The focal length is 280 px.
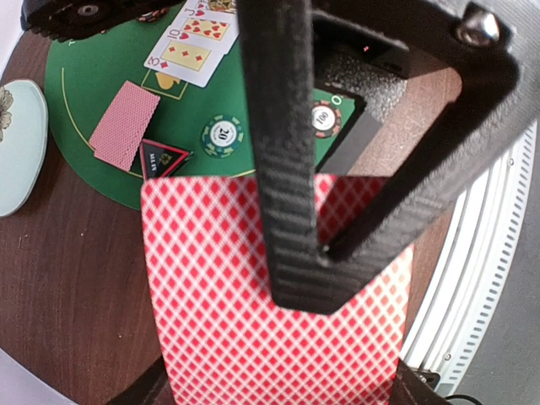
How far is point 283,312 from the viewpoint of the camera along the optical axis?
0.062m

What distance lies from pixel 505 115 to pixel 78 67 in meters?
0.425

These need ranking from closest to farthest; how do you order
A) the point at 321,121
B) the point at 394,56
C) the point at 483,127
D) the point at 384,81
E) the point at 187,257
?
1. the point at 483,127
2. the point at 187,257
3. the point at 394,56
4. the point at 384,81
5. the point at 321,121

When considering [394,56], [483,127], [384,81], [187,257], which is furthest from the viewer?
[384,81]

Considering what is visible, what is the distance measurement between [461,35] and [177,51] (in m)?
0.329

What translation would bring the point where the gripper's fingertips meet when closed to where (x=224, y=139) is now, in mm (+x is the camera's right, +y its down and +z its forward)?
(-54, -125, 184)

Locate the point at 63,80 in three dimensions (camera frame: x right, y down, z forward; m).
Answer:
(-0.287, -0.175, 0.279)

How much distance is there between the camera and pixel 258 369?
0.064m

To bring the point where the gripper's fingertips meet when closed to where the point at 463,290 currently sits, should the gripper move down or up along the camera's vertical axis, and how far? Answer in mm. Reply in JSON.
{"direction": "down", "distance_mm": 47}

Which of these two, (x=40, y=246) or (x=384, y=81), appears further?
(x=40, y=246)

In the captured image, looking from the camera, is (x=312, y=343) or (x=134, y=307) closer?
(x=312, y=343)

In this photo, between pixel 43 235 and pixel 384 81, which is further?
pixel 43 235

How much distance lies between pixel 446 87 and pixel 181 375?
387 mm

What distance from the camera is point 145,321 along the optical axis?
0.291 metres

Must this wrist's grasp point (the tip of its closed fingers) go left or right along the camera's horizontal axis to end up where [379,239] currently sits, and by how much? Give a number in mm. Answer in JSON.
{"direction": "right", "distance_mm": 18}

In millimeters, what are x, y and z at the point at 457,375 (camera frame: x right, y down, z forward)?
(254, 231, 297)

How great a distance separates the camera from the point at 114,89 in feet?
0.924

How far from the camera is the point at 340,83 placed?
103 mm

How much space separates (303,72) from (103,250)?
13.13 inches

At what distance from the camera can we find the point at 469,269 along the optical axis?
0.296 meters

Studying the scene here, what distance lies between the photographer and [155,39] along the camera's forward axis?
28.1 centimetres

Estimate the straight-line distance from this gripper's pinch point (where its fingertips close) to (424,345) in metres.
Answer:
0.299

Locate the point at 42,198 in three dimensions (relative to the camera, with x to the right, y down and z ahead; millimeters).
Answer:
(-308, -16, 284)

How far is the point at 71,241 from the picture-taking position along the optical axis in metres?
0.287

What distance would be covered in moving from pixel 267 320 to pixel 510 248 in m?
0.398

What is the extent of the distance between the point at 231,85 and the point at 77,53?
0.774 ft

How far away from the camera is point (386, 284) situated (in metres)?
0.061
